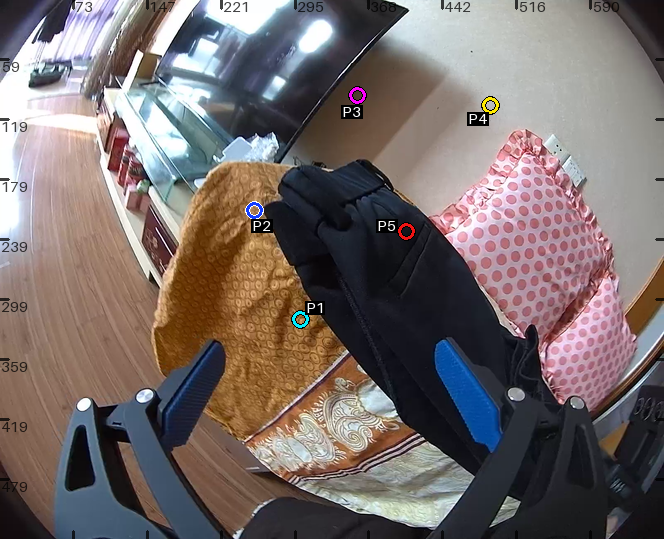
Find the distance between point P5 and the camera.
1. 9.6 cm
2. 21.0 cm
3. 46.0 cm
2. 21.0 cm
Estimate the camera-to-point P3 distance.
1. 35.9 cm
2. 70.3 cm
2. 70.3 cm
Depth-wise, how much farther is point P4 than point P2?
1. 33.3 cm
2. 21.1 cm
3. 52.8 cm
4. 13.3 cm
1. 33.3 cm
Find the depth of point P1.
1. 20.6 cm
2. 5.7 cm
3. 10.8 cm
1. 20.6 cm
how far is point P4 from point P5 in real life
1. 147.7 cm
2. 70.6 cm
2. 70.6 cm
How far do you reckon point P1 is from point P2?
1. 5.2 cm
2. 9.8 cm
2. 9.8 cm
